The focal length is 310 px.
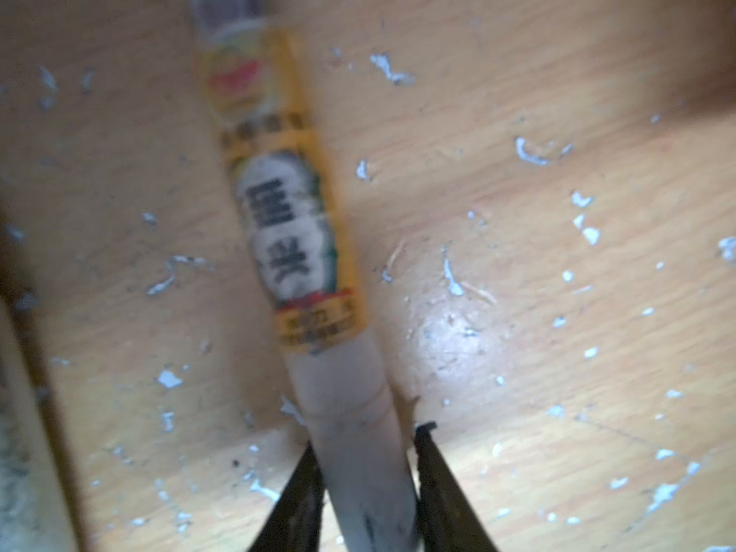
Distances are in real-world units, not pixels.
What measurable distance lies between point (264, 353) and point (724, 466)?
17.3 centimetres

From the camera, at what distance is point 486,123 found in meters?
0.082

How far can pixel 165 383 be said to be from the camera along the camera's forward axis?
90mm

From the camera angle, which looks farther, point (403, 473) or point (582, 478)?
point (582, 478)

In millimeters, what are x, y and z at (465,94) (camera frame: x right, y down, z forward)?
(25, -43, 80)

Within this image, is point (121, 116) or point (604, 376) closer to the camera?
point (121, 116)

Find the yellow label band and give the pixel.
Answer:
[290, 215]

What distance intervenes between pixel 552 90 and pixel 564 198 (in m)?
0.027

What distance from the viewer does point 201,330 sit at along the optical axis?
3.45 inches

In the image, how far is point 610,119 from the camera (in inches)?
3.33

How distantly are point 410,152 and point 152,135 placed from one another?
0.212ft

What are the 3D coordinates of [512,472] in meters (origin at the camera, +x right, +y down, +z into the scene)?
(0.051, 0.064, 0.108)

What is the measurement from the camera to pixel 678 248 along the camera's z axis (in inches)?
3.74

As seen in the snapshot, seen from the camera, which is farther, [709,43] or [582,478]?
[582,478]

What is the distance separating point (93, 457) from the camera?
93 mm

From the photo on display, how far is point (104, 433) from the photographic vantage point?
3.61 inches

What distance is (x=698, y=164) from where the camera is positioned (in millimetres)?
89

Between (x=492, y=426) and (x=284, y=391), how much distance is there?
69 millimetres
